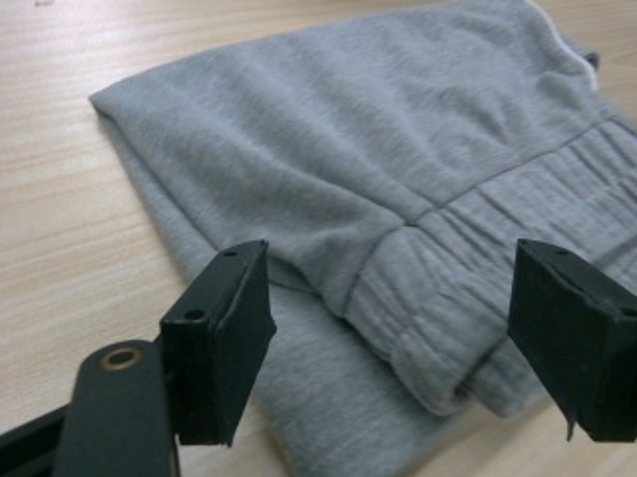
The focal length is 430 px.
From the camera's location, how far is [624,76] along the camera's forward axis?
28.4 centimetres

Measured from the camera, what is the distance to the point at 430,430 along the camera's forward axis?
117mm

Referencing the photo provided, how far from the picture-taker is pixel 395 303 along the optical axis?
0.380 ft

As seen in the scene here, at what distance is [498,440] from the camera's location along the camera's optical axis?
0.425ft

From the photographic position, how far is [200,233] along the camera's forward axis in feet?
0.53

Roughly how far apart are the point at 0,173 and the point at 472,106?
192 millimetres

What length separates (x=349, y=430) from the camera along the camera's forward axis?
0.11 m

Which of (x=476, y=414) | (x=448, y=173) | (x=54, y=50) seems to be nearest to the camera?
(x=476, y=414)

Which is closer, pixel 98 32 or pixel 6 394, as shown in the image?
pixel 6 394

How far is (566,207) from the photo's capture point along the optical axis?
146mm

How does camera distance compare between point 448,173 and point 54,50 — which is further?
point 54,50

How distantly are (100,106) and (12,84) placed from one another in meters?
0.04

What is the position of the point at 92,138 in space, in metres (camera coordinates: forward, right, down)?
(0.190, -0.094, -0.042)

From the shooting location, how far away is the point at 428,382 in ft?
0.34

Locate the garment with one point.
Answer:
[365,150]

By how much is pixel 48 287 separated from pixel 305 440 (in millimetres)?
99

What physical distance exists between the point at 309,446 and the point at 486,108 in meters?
0.15

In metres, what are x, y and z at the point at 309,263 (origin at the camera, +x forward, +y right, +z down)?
(0.139, -0.002, 0.008)
